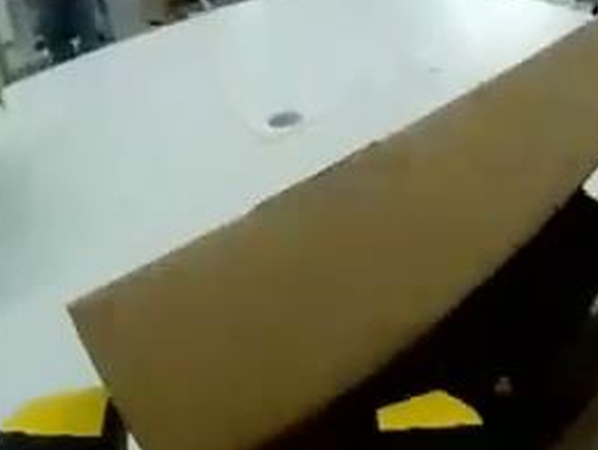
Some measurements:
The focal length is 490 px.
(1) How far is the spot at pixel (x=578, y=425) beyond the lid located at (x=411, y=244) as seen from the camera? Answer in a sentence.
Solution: The gap is 0.145 m.
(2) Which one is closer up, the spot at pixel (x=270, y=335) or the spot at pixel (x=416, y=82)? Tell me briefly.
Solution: Closer: the spot at pixel (x=270, y=335)
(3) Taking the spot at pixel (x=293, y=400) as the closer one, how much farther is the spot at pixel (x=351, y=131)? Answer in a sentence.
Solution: I'd say 0.459 m.
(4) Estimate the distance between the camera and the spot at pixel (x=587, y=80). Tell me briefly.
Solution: About 0.153 m.
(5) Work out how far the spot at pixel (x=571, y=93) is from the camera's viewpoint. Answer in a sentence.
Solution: The camera is 0.146 m from the spot at pixel (x=571, y=93).
